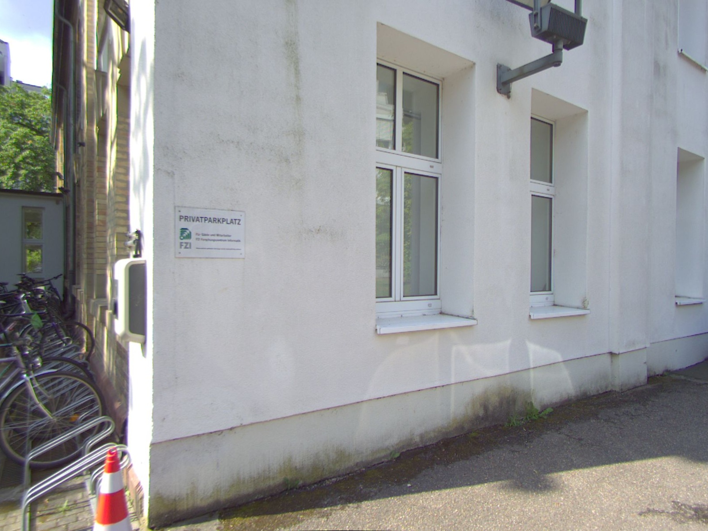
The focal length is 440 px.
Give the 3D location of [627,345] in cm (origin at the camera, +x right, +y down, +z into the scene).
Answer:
(361, 102, 581)

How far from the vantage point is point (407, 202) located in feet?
11.3

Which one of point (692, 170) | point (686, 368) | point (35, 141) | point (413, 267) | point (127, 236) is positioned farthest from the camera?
point (35, 141)

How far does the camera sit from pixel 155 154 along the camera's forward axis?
666 centimetres

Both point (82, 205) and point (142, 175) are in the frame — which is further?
point (82, 205)

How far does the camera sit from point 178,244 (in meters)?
5.46

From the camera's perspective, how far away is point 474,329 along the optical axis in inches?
155

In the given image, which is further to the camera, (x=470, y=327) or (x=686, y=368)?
(x=686, y=368)

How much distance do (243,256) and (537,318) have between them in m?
3.09

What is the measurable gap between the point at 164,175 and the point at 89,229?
412 inches

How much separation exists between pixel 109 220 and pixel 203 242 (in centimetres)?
752

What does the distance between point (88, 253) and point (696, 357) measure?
1700cm

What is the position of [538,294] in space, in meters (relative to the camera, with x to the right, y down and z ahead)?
(1.93, 0.29, 4.58)

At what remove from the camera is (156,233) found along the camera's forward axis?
21.8ft

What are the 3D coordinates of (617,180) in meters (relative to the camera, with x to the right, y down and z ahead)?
(3.30, -1.02, 5.53)

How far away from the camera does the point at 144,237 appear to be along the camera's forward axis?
6.98 metres

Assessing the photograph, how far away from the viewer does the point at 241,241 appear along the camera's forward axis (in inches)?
135

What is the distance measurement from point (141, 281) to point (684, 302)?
8688 mm

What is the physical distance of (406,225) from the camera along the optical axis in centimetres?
346

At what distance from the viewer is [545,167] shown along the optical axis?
181 inches

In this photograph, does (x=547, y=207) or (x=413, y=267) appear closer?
(x=413, y=267)

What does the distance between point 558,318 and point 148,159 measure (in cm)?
639

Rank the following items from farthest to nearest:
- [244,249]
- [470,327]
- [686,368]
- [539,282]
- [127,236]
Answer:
[127,236], [686,368], [539,282], [470,327], [244,249]
